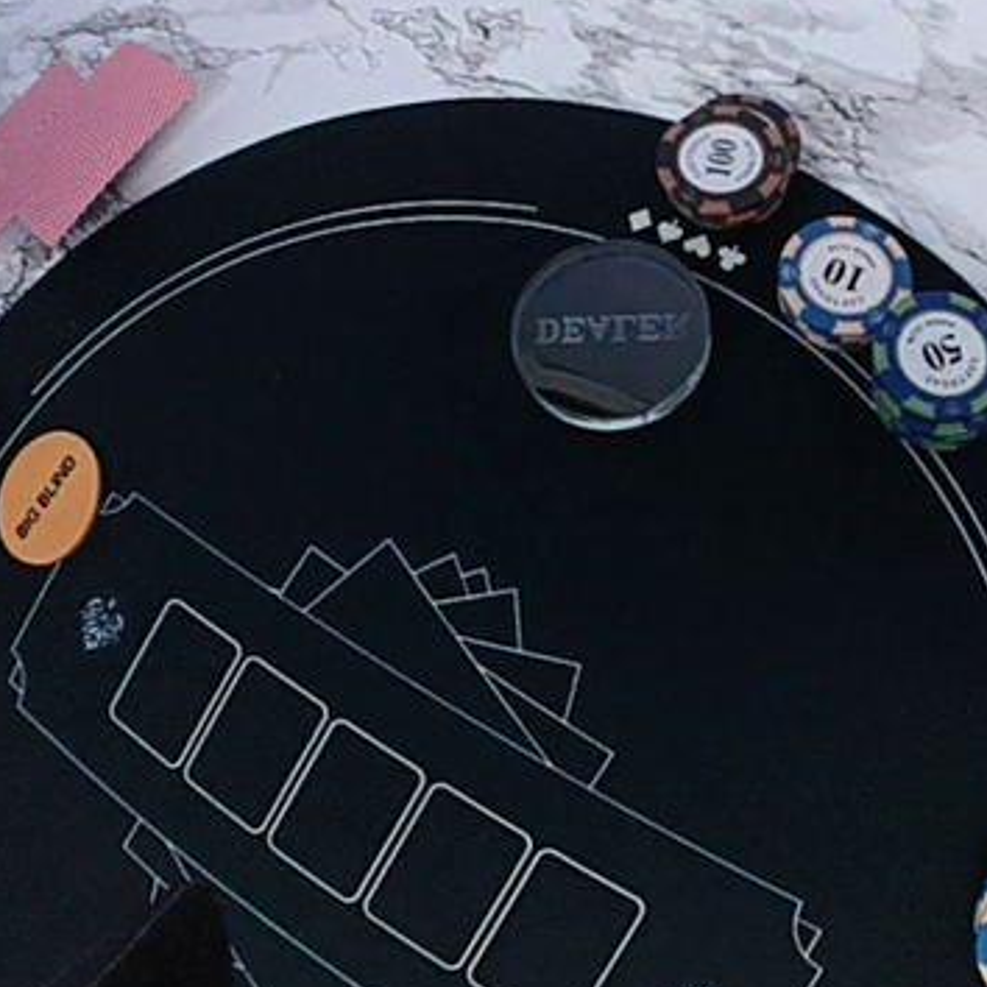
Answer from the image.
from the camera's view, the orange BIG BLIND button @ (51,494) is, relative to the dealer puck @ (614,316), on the left.
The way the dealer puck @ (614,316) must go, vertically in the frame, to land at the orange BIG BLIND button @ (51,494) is down.
